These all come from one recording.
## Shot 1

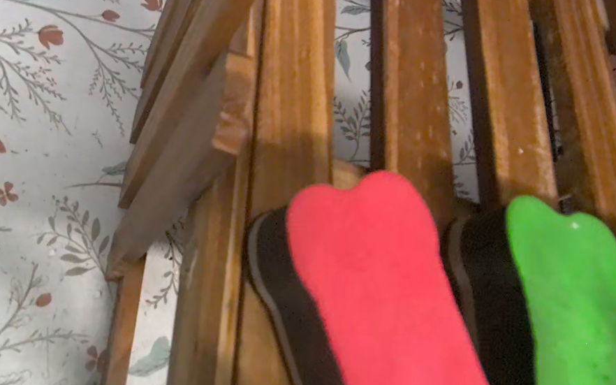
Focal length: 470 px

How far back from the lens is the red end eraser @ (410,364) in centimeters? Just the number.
10.3
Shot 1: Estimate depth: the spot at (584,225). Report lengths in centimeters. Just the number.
14.5
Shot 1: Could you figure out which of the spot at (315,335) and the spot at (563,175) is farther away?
spot at (563,175)
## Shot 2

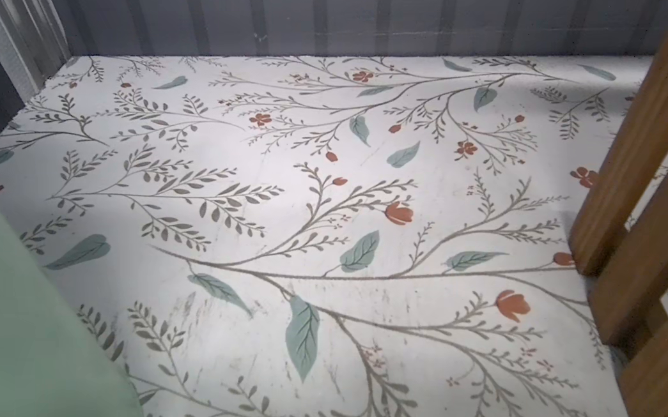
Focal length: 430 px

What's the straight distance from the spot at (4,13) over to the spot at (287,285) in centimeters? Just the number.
36.8
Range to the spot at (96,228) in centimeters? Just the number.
23.8
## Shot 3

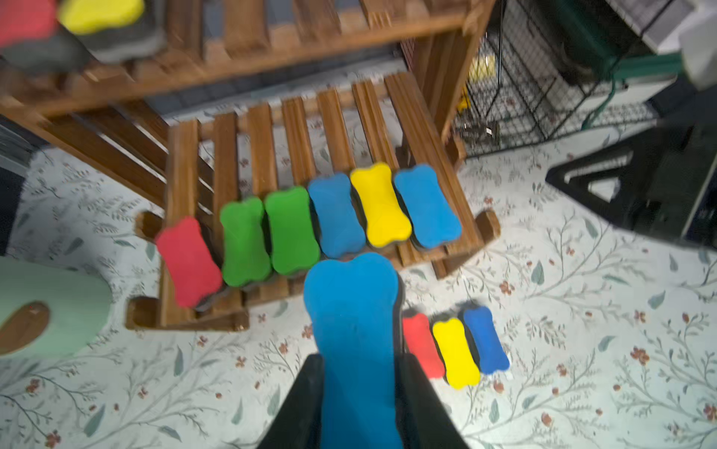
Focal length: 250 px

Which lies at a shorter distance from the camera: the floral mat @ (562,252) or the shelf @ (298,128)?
shelf
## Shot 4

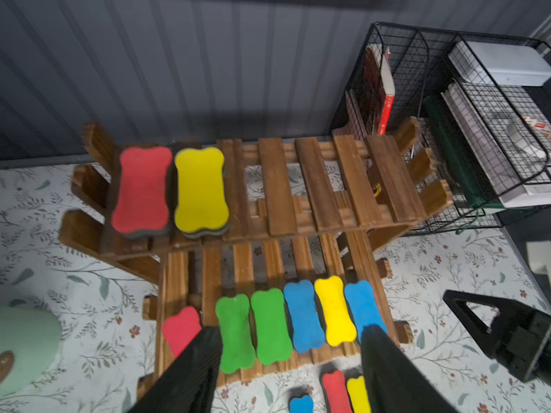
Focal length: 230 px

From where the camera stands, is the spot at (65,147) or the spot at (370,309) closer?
spot at (370,309)
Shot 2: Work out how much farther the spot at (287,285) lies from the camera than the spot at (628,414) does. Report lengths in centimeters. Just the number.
4.5
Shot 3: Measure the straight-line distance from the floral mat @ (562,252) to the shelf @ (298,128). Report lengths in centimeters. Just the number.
39.0
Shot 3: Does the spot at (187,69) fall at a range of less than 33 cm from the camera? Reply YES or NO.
YES
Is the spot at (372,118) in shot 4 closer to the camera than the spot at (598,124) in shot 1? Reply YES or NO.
NO
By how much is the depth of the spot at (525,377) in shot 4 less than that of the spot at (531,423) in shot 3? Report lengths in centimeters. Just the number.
7.9
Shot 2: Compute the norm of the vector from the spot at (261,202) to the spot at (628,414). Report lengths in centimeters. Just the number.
19.4
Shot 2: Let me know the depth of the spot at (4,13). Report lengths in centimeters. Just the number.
37.5
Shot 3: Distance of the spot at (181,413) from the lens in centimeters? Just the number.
31.2
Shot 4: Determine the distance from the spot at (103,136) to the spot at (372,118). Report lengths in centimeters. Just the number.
42.8
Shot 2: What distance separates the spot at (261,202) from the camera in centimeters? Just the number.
25.2
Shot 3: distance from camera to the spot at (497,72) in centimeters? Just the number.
48.4
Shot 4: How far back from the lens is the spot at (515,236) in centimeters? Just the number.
53.2
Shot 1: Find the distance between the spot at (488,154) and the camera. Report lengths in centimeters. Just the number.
17.1
